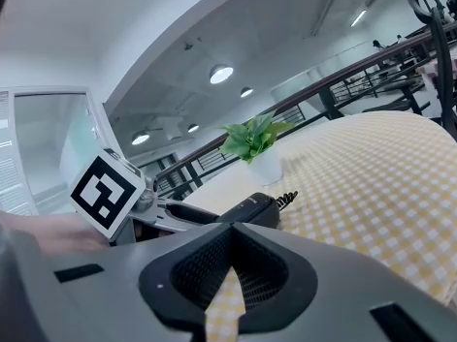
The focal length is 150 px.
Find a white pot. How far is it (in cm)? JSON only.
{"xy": [266, 169], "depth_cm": 38.1}
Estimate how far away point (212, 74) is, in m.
2.55
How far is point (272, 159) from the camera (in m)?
0.38
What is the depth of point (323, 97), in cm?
94.1
